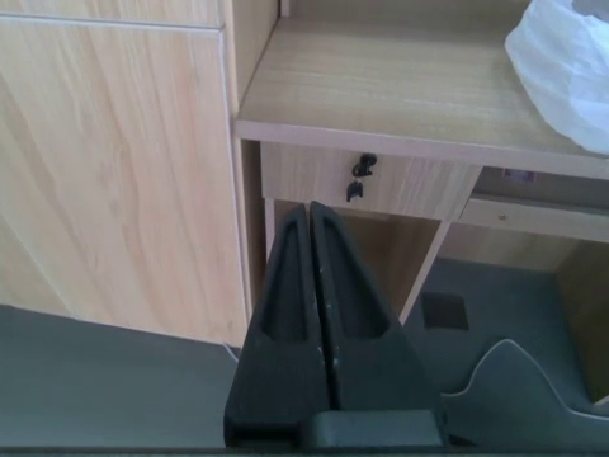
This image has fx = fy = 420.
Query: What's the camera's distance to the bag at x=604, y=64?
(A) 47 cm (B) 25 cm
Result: A
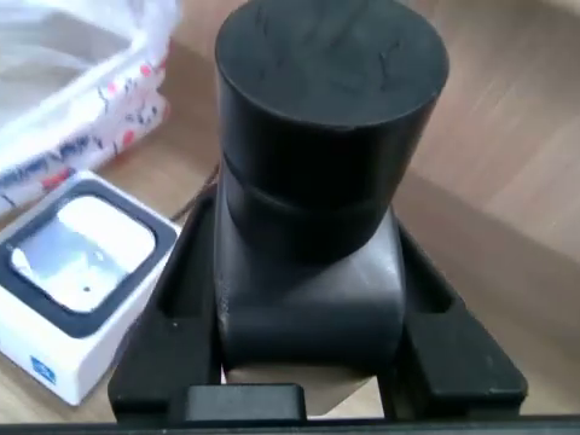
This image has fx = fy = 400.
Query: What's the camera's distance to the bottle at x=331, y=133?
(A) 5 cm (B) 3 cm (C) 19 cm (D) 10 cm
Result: A
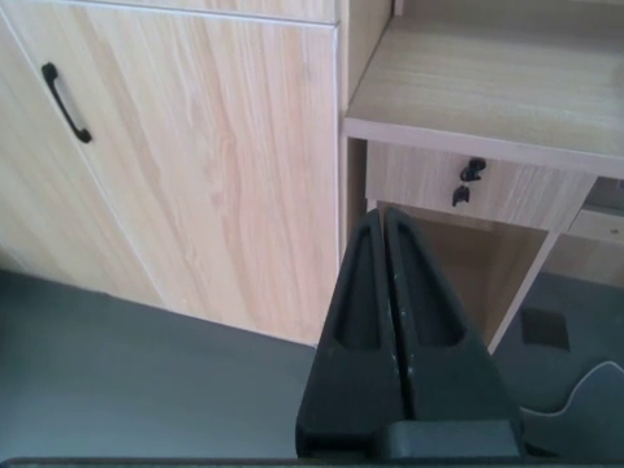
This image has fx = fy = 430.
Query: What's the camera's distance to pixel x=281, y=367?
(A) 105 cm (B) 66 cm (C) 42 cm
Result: A
